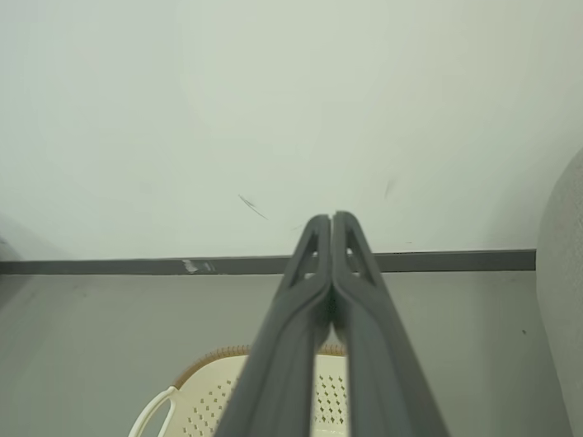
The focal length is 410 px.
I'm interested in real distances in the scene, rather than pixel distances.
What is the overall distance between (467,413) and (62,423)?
24.32 inches

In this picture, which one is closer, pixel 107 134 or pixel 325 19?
pixel 325 19

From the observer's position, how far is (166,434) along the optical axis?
1.516 feet

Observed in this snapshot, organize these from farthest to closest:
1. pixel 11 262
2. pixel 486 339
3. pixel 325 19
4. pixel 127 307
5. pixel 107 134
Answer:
pixel 11 262 → pixel 127 307 → pixel 107 134 → pixel 486 339 → pixel 325 19

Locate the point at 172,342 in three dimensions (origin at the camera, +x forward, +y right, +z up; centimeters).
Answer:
(74.6, -21.2, -22.3)

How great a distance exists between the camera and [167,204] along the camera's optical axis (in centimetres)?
78.1

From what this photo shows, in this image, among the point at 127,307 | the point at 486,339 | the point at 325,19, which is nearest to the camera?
the point at 325,19

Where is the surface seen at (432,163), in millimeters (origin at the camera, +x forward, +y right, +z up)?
(576, 204, 79)

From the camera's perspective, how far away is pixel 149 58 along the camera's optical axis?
0.600m

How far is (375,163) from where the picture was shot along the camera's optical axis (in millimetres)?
603

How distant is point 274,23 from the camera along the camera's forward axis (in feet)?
1.693

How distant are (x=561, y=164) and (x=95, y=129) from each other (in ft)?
2.401

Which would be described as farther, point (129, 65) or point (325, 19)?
point (129, 65)

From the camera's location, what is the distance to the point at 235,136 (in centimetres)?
64.3

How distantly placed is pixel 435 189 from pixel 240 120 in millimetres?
313

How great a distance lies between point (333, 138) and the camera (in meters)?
0.595

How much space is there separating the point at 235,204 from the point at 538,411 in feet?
1.775

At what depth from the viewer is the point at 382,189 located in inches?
24.67

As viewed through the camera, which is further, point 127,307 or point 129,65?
point 127,307

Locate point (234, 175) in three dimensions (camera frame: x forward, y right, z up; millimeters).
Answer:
(691, -94, 74)

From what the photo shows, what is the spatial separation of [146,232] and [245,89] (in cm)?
41.0

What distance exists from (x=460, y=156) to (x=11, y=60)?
2.391 ft

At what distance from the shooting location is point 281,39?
1.729 ft
